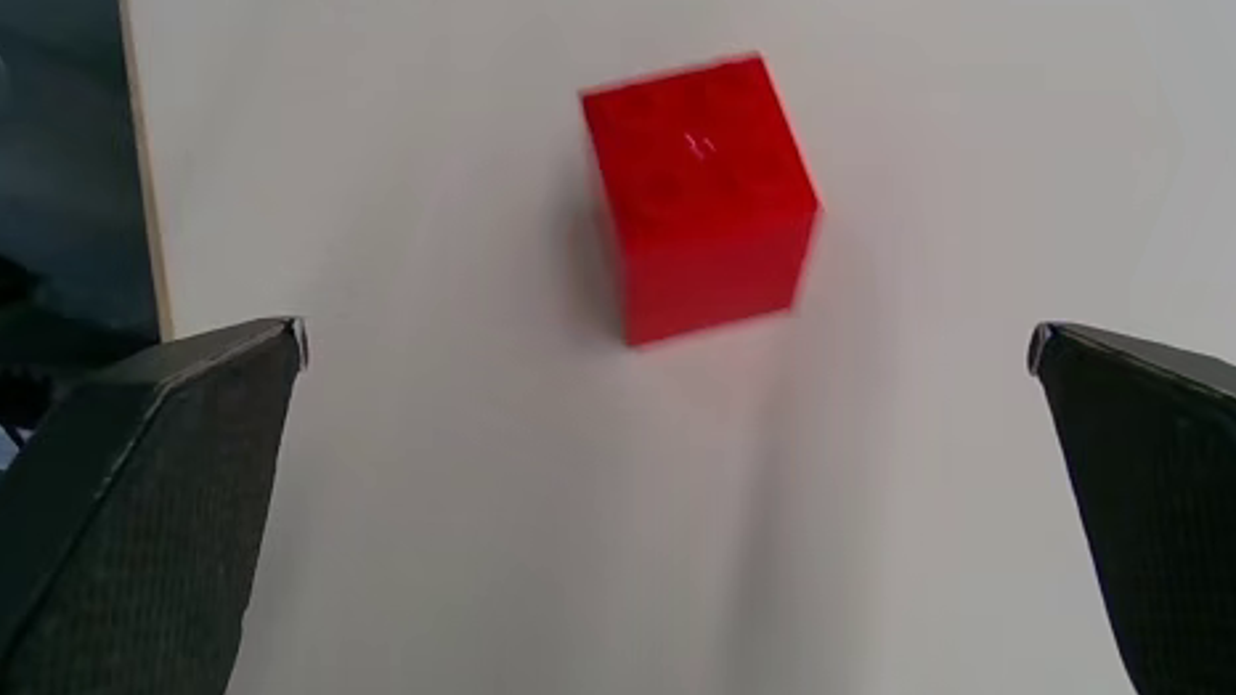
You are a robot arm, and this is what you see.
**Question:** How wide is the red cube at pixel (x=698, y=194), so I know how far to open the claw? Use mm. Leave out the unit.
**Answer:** 30

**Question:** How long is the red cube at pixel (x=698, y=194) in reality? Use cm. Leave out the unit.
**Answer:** 4.2

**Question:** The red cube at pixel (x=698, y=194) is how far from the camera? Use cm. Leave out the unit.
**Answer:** 15.1

